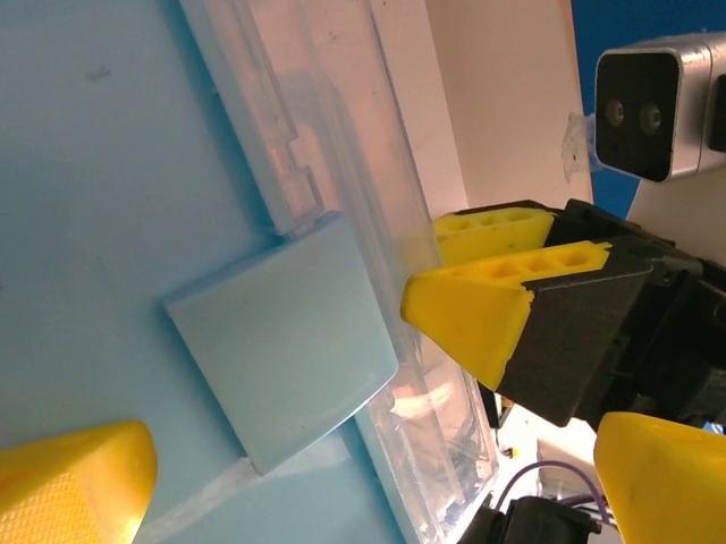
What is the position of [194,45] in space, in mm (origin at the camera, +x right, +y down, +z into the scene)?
(-35, -47, 92)

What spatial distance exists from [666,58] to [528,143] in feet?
1.529

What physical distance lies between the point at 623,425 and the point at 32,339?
0.114 meters

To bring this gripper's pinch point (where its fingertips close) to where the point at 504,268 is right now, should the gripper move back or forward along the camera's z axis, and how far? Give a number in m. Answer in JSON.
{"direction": "forward", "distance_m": 0.048}

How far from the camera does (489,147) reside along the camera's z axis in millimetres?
598

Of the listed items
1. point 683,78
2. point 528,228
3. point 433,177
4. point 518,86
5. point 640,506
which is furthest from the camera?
point 518,86

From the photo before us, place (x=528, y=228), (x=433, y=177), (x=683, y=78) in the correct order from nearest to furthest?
(x=683, y=78) → (x=528, y=228) → (x=433, y=177)

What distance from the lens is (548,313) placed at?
129mm

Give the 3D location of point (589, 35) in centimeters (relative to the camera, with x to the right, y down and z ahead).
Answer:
(25.2, -26.4, 49.3)

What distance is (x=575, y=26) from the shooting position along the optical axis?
496 millimetres

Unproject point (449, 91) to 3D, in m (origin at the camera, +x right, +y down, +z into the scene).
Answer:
(0.116, -0.242, 0.597)

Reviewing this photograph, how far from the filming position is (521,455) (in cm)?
68.2

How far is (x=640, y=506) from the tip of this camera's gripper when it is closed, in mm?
51

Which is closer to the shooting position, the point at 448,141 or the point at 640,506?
the point at 640,506

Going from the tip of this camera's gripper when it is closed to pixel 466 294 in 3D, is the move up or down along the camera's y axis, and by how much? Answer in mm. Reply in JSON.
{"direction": "up", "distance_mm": 28}

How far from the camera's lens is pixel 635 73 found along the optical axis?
0.472ft

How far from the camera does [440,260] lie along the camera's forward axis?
16.1 cm

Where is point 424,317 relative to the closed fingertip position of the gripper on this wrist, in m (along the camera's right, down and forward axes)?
(0.019, -0.019, 0.055)

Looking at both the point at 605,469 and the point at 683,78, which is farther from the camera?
the point at 683,78

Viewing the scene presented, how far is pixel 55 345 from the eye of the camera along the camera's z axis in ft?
0.286

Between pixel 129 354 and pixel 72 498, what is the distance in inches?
1.24

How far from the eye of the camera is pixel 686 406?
0.138 m

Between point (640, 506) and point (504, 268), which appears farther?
point (504, 268)

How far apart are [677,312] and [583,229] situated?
0.157ft

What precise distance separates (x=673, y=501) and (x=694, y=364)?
8.6cm

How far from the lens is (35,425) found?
0.085 metres
